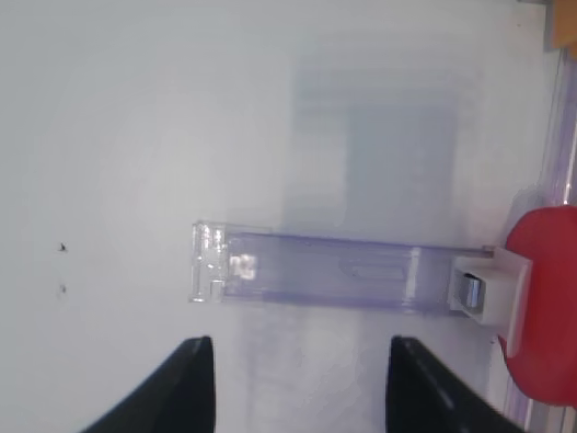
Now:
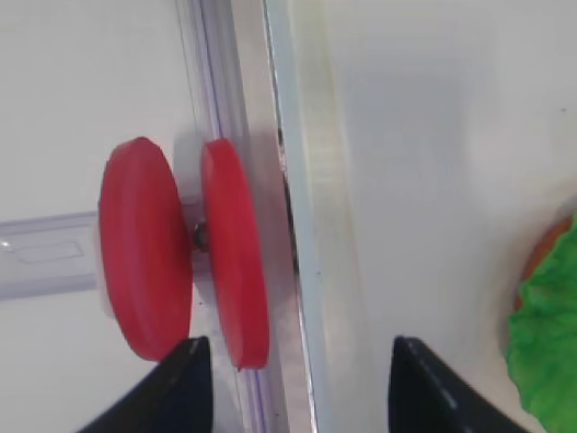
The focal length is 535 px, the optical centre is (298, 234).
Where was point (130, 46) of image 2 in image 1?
[504, 110]
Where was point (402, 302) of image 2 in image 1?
out of view
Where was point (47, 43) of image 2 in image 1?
[433, 92]
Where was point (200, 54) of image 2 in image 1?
[562, 129]
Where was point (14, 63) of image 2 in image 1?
[399, 103]
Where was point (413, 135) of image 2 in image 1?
out of view
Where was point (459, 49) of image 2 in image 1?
out of view
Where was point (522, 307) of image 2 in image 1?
out of view
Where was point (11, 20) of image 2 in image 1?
[407, 66]
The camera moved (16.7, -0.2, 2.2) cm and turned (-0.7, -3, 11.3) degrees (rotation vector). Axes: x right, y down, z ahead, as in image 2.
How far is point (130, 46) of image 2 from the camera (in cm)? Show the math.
Same point in image 1: (504, 110)
Lens distortion: small
Without the rotation = (504, 110) rotated by (0.7, 3, -11.3) degrees = (508, 59)
Shift in x = 508 - 130 = 378 px
Pixels from centre = 508 - 298 = 210 px
Depth = (focal length * move right - pixels from centre * move ahead) / shift = (535 * 16.7 - 210 * 2.2) / 378 = (8934.5 - 462) / 378 = 8472.5 / 378 = 22.4 cm
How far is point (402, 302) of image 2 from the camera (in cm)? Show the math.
Same point in image 1: out of view, so can't triangulate
Estimated depth ~ 24.5 cm
